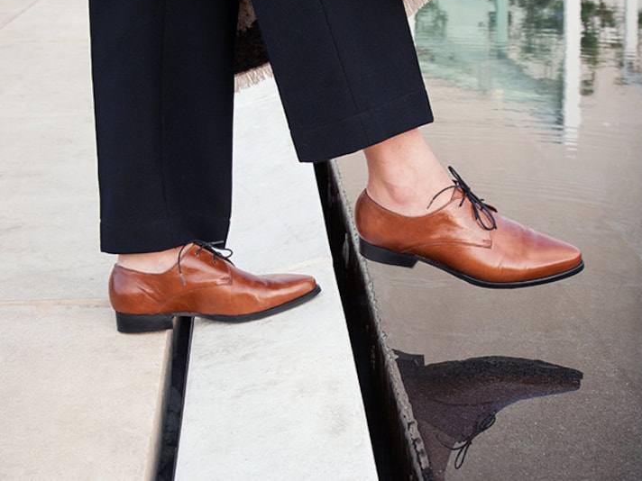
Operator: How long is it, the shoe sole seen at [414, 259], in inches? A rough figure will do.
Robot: My estimate is 10 in.
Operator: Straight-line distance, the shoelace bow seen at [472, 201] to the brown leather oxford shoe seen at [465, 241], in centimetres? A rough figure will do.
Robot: Looks like 5 cm.
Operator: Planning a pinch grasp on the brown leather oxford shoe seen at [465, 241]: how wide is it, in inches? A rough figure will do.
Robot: I'd estimate 4 in.
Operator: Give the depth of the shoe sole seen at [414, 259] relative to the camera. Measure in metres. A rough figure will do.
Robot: Maybe 1.85 m.
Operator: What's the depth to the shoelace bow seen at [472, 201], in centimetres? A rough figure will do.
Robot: 182 cm or so.
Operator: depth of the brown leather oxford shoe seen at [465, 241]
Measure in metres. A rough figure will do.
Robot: About 1.81 m from the camera.
